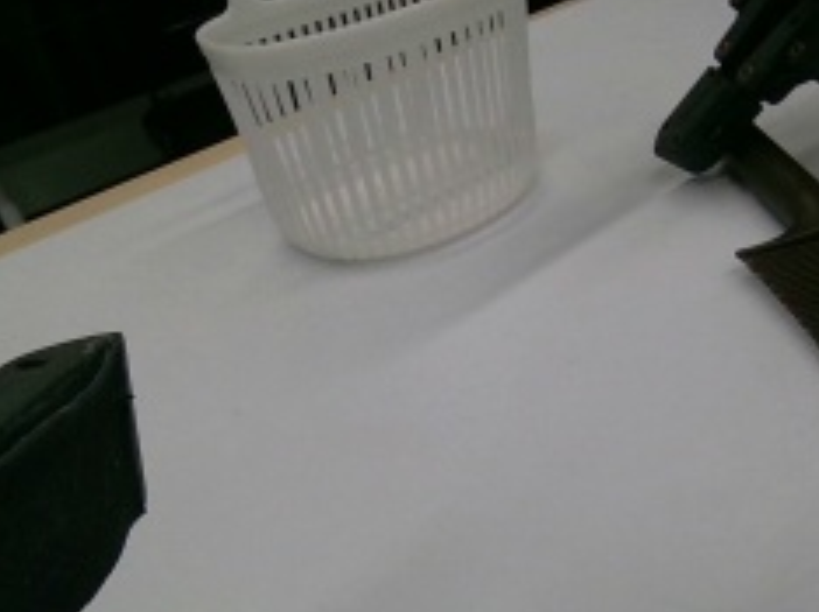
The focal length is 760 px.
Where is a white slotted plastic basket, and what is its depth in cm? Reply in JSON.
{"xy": [369, 64], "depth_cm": 27.7}
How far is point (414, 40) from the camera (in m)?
0.27
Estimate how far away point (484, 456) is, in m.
0.22
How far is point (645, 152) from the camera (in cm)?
37.1
